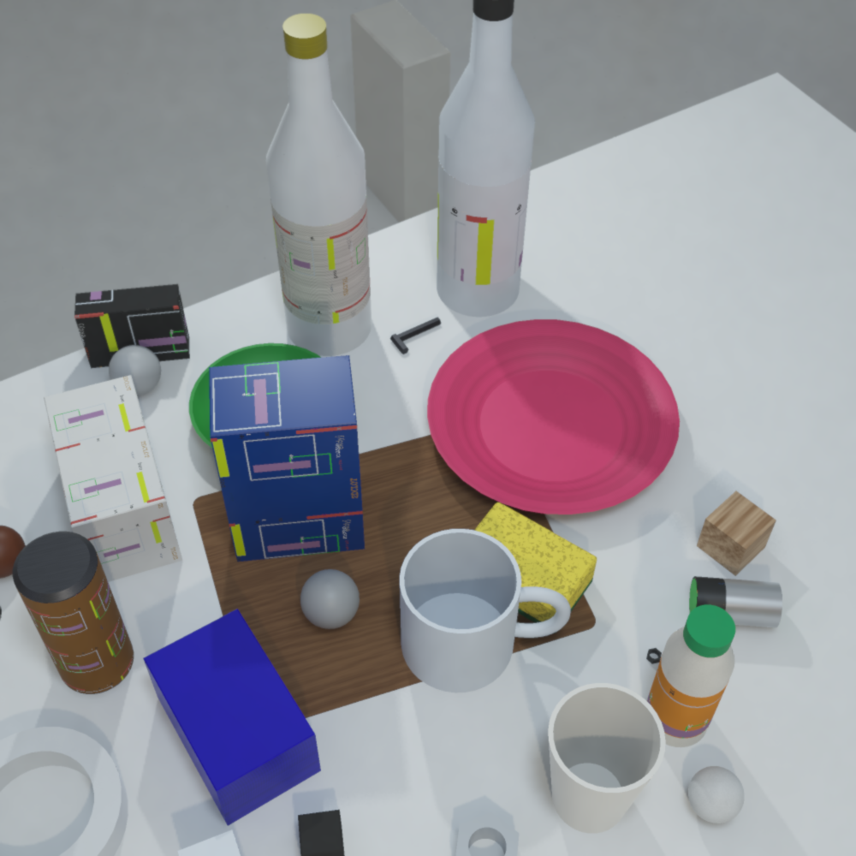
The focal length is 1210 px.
Where along the depth axis is the plate at column 553, row 416, counting from the camera?
[A] 208 cm
[B] 101 cm
B
Where along the depth axis is point column 677, row 618, counting from the camera?
[A] 57 cm
[B] 89 cm
[C] 139 cm
B
Where along the depth axis is the ball at column 329, row 598, counting from the camera?
[A] 85 cm
[B] 129 cm
A
Where along the depth axis is point column 237, row 398, counting from the camera?
[A] 82 cm
[B] 55 cm
A
Where along the depth axis is the bottle at column 484, row 173, counting from the camera?
[A] 50 cm
[B] 95 cm
B
Where along the depth axis is point column 163, row 656, counting from the camera?
[A] 156 cm
[B] 80 cm
B
Please report the distance between the lens and point column 140, row 492.
[A] 40 cm
[B] 86 cm
B
Say whether point column 442, row 437 is located less than 55 cm from the camera that shot this.
[A] Yes
[B] No
B
